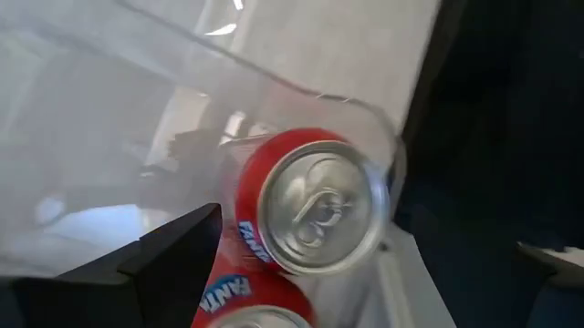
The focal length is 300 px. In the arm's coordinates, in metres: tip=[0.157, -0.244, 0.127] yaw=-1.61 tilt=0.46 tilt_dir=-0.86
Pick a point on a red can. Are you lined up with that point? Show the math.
Red can: at (310, 205)
Where the gripper would land: (307, 211)
Error right in the picture ~ 0.001 m
Error up in the picture ~ 0.002 m
Picture right, in the arm's axes = (cos(yaw), sin(yaw)) = (cos(-1.61), sin(-1.61)) = (-0.039, -0.999)
Picture up, in the arm's axes = (-sin(yaw), cos(yaw)) = (0.999, -0.039)
Move = error right * picture right + error up * picture up = 0.001 * (-0.039, -0.999) + 0.002 * (0.999, -0.039) = (0.002, -0.001) m
Target = tip + move = (0.157, -0.244) + (0.002, -0.001) = (0.159, -0.245) m
Distance to move = sqrt(0.002**2 + (-0.001)**2) = 0.002 m
Lined up (within 0.02 m)? 0.002 < 0.02, so yes
